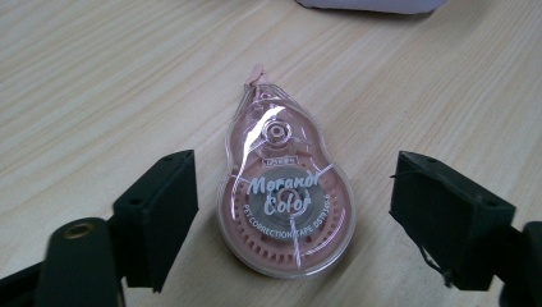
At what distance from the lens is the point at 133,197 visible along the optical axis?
65 millimetres

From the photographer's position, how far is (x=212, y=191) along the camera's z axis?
0.116 m

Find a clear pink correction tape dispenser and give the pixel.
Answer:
(285, 197)

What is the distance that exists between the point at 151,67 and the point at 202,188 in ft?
0.250

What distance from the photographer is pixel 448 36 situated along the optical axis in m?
0.169

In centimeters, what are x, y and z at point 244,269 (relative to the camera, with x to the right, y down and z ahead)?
(-1.0, 4.3, 10.2)

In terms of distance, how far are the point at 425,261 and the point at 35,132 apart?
6.94 inches

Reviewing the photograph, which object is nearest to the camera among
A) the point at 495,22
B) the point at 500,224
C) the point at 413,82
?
the point at 500,224

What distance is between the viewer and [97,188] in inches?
4.50

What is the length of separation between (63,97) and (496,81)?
0.750 ft

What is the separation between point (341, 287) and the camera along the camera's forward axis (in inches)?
3.99

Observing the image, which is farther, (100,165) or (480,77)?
(480,77)

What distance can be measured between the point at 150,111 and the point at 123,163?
28 millimetres

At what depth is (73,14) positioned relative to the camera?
0.164 m

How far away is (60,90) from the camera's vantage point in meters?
0.137

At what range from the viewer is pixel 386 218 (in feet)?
0.374

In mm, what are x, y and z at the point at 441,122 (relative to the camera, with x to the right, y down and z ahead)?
(85, -16, 138)

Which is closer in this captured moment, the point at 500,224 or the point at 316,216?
the point at 500,224
